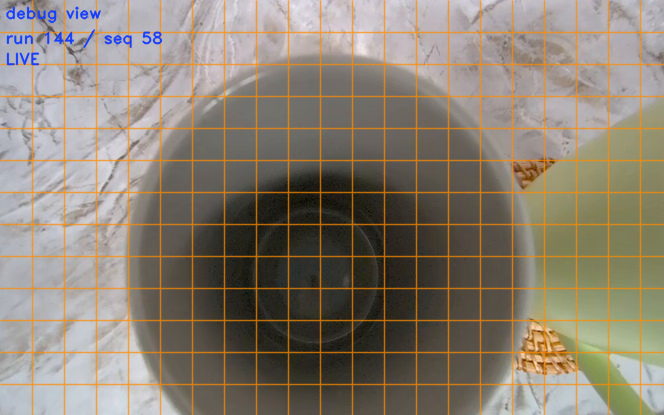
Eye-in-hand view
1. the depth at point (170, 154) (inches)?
2.7 inches.
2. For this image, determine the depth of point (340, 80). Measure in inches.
3.1 inches.
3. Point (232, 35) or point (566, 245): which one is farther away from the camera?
Point (232, 35).
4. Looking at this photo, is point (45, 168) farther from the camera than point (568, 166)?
Yes.
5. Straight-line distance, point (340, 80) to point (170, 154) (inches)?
1.6 inches.
